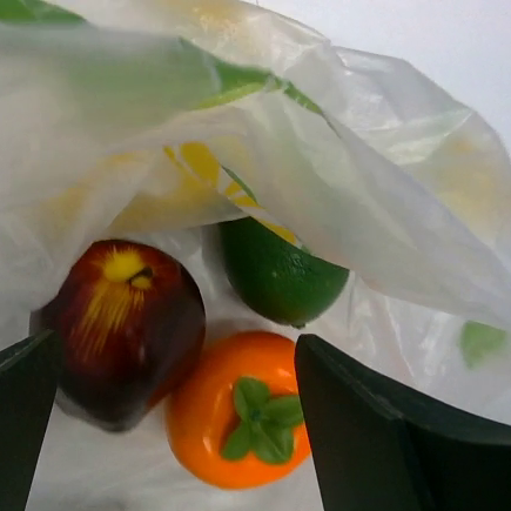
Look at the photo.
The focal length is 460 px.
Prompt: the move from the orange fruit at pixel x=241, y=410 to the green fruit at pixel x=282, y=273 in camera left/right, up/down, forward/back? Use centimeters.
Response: Right by 1.8 cm / up by 6.5 cm / back by 0.6 cm

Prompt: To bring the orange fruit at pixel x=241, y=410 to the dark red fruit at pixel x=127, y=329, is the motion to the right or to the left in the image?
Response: Left

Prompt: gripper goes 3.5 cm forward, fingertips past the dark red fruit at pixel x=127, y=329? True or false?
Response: True

